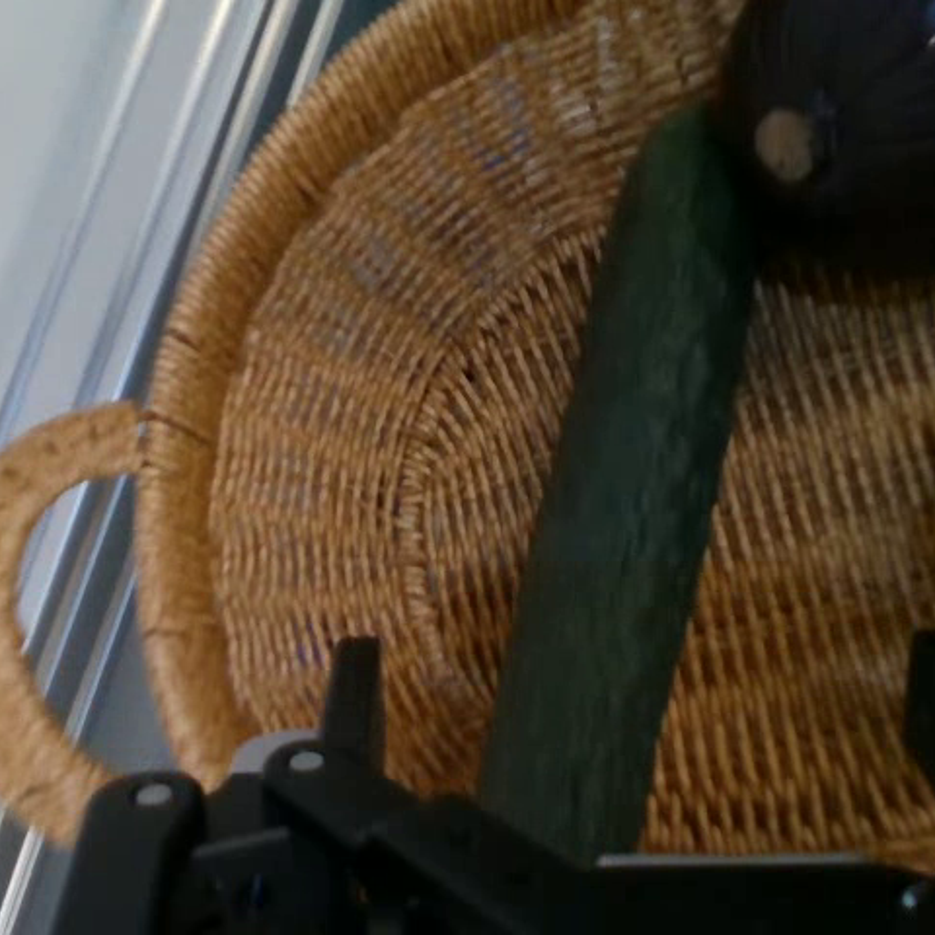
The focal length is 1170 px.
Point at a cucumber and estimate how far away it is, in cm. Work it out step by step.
Location: (620, 540)
Endpoints: (554, 465), (714, 502)
Apparent size = sqrt((714 - 554)**2 + (502 - 465)**2) = 164 px
Actual size ~ 3.8 cm
Distance from the camera = focal length * actual size / apparent size = 1170 * 3.8 / 164 = 27.1 cm
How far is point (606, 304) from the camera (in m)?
0.29
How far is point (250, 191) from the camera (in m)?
0.30
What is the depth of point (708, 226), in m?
0.29
